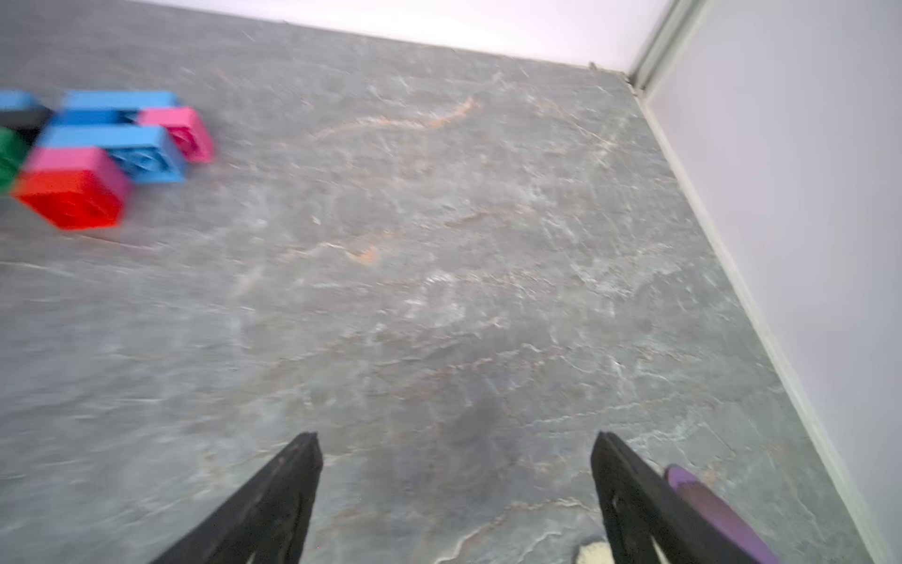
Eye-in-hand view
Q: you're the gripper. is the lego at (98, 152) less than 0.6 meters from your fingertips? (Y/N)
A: Y
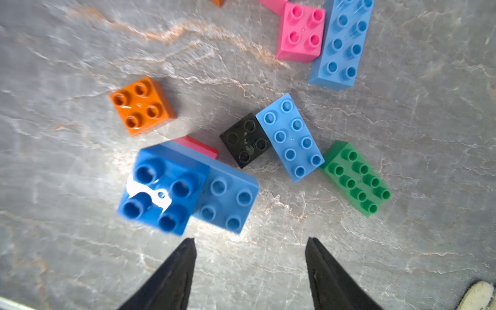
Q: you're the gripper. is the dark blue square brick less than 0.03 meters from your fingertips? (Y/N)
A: N
